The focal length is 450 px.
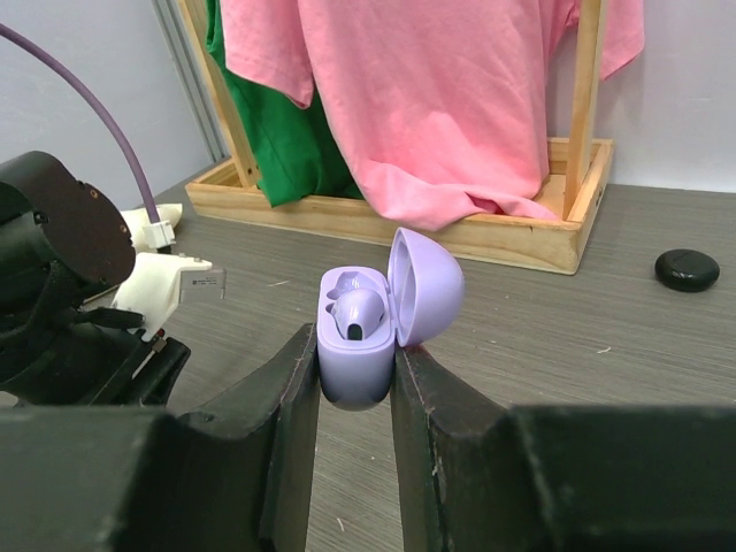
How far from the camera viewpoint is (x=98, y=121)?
77.7 cm

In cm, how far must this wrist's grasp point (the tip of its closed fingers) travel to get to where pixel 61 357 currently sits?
18.9

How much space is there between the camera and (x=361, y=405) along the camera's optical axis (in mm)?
119

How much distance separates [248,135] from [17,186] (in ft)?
1.307

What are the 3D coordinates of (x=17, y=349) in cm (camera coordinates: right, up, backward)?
(-17.5, -3.4, -22.7)

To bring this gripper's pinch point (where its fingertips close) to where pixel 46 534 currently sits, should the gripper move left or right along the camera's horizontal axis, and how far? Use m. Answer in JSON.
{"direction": "left", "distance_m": 0.018}

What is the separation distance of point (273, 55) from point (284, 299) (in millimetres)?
245

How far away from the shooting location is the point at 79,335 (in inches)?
9.98

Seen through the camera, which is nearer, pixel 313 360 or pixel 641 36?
pixel 313 360

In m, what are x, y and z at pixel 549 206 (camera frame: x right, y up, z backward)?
(0.230, 0.092, -0.553)

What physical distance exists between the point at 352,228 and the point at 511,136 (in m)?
0.216

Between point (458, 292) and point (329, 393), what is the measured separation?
1.68 inches

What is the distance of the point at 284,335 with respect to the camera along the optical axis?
454mm

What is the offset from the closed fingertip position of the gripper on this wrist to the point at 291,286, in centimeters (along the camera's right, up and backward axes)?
(-7.8, 1.2, -36.9)

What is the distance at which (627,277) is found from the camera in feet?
1.424

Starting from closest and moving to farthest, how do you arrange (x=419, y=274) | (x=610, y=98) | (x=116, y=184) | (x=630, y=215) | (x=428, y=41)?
(x=419, y=274)
(x=428, y=41)
(x=630, y=215)
(x=610, y=98)
(x=116, y=184)

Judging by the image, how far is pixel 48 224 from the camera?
0.630 feet

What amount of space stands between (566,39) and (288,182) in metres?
0.376

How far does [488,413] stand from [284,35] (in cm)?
44.2

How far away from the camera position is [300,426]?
0.312 ft

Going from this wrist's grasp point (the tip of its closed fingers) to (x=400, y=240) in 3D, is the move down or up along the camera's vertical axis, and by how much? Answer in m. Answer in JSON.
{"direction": "up", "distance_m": 0.029}

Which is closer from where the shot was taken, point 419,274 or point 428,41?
point 419,274

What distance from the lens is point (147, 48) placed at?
826 millimetres

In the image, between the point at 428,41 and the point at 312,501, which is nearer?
the point at 312,501

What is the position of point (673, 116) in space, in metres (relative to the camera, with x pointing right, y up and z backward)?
(0.371, 0.196, -0.531)

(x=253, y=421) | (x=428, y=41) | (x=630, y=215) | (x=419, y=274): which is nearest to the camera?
(x=253, y=421)

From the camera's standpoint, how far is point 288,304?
49.5cm
